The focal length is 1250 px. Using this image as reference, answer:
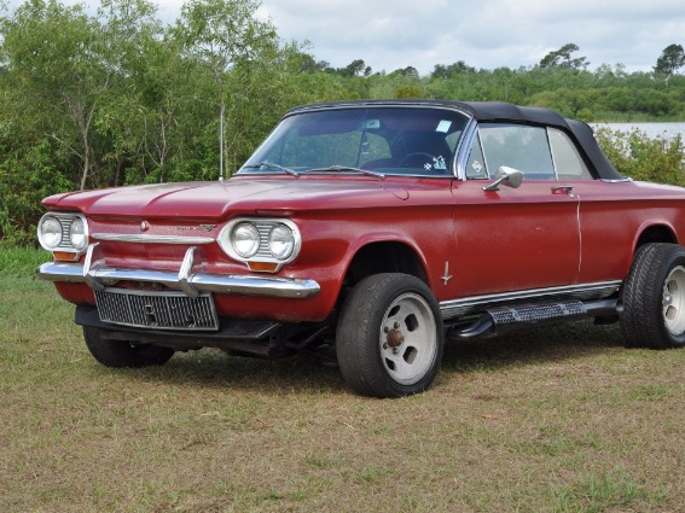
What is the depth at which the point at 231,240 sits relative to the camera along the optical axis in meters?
6.36

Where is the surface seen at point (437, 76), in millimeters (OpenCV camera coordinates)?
(3262, -6152, 42654)

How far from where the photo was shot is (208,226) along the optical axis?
21.0 feet

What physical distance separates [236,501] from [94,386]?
2484mm

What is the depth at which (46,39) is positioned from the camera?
16419 millimetres

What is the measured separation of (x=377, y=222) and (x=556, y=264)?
178cm

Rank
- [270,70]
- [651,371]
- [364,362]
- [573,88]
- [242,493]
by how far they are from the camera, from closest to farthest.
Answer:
1. [242,493]
2. [364,362]
3. [651,371]
4. [270,70]
5. [573,88]

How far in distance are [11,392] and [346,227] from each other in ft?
6.82

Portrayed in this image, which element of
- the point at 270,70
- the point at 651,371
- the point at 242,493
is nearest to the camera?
the point at 242,493

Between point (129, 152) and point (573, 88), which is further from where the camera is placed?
point (573, 88)

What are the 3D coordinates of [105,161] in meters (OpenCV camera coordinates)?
(-3.36, -1.35, 17.74)

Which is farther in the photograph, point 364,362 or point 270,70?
point 270,70

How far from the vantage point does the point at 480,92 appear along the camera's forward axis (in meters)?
33.9

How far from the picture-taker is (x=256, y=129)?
17483 millimetres

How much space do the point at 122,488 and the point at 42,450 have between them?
30.0 inches

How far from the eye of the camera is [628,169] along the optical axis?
17503mm

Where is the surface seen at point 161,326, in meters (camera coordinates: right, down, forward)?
(-0.97, 0.38, 6.70)

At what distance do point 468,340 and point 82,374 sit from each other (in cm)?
228

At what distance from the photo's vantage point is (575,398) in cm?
661

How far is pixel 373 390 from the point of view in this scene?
6.55 metres

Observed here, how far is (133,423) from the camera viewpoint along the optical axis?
6.07 meters

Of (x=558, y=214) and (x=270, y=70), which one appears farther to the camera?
(x=270, y=70)

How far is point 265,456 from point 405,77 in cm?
3478
